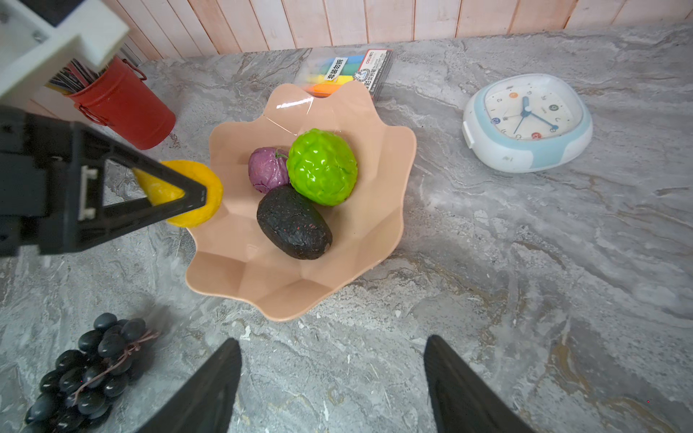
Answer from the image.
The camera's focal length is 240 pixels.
> Where would the yellow lemon-like fruit near [162, 193] land, top or bottom, once the image is given a quarter-turn clockwise?
top
> Is a small leftward camera yaw a good way to centre the yellow lemon-like fruit near [162, 193]?
yes
> If the camera panned right, would the fruit bowl near [239, 268]'s distance from the centre of the view grow?
yes
> If the left and right halves of the photo were swapped, would the part of the fruit bowl near [239, 268] end up in the left half?
no
